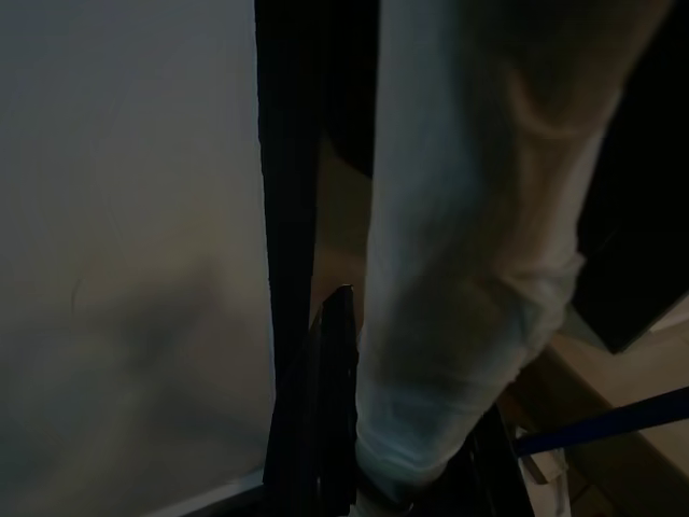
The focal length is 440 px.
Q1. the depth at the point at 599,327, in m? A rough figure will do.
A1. 0.95 m, roughly.

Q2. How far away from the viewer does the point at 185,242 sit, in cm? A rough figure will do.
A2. Estimated at 33 cm.

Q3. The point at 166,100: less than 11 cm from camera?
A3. No

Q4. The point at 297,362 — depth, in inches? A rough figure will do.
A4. Approximately 3 in.

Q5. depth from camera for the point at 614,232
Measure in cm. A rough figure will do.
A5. 86 cm, roughly.

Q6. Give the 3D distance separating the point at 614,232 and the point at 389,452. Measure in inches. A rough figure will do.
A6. Approximately 37 in.

